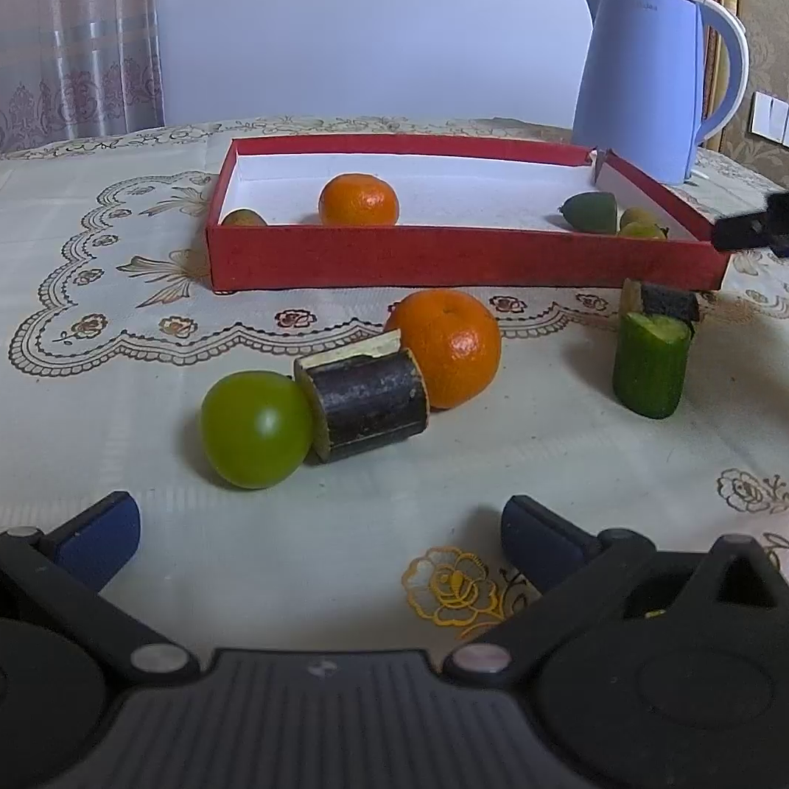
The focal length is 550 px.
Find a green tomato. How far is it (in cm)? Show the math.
Position in the image: (256, 417)
Endpoints: (246, 371), (267, 486)
Size in pixels = √((267 − 246)² + (486 − 371)²) = 117 px
Real size ≈ 3.3 cm
Distance = focal length × real size ÷ size in pixels = 550 × 3.3 ÷ 117 = 15.5 cm
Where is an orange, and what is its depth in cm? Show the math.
Position in the image: (449, 331)
Endpoints: (421, 291), (480, 391)
Size in pixels = √((480 − 421)² + (391 − 291)²) = 116 px
Real size ≈ 4.0 cm
Distance = focal length × real size ÷ size in pixels = 550 × 4.0 ÷ 116 = 19.0 cm
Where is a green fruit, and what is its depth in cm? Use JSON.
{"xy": [592, 211], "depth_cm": 31.5}
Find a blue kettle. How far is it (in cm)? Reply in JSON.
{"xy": [641, 95], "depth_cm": 45.3}
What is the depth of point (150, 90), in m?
1.168
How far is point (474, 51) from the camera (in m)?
0.981
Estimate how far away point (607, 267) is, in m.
0.261
